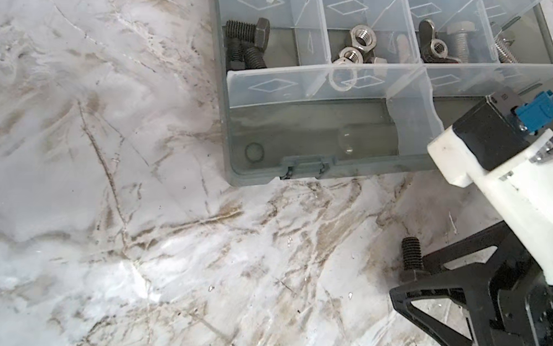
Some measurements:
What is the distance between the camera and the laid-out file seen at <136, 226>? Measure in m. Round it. I can't spot any laid-out file.
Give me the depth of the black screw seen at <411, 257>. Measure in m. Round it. 0.29 meters
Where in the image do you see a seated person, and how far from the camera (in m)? I don't see a seated person.
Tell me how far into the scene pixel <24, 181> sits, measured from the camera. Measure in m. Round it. 0.24 meters
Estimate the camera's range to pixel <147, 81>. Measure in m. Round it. 0.28 meters
